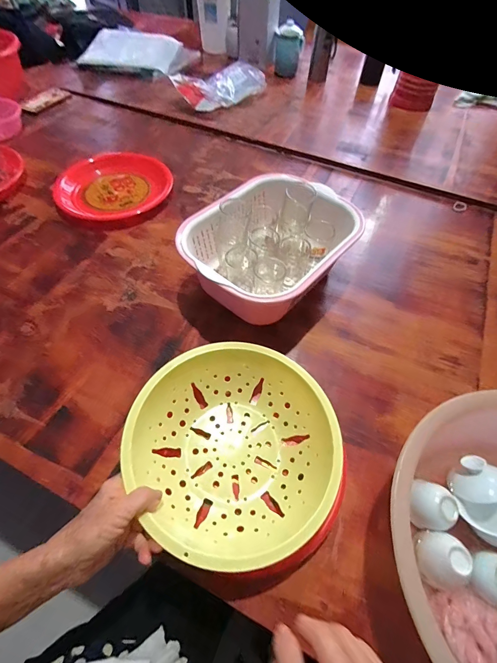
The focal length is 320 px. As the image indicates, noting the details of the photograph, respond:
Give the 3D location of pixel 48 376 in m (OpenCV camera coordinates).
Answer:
(-0.313, 0.069, 0.499)

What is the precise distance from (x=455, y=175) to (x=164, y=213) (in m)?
0.737

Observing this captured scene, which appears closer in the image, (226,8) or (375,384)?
(375,384)

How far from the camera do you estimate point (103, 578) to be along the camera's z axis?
1.960 feet

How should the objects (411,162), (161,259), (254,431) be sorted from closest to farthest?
(254,431) < (161,259) < (411,162)

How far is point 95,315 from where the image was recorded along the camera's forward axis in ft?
1.835

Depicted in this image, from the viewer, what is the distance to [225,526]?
0.370 m

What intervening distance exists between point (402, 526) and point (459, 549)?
0.316 ft

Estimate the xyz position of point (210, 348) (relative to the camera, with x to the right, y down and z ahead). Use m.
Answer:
(-0.053, 0.023, 0.446)

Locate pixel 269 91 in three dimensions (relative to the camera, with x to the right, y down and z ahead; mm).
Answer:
(69, -796, 1061)

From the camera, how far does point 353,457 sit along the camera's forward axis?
1.446 feet

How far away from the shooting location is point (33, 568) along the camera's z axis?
0.887 ft

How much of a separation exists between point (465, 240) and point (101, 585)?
1.005 metres

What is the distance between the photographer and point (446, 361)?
0.530 meters

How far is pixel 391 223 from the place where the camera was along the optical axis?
28.67 inches

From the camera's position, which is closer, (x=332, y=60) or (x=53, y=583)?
(x=53, y=583)

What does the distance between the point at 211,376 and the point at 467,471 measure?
34.9 cm

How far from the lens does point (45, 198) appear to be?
29.53 inches

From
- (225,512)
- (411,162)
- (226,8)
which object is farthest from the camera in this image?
(226,8)

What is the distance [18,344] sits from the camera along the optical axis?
0.529 meters

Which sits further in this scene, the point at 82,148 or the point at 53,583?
the point at 82,148

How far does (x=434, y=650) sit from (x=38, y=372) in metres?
0.571

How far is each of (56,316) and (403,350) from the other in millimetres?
601
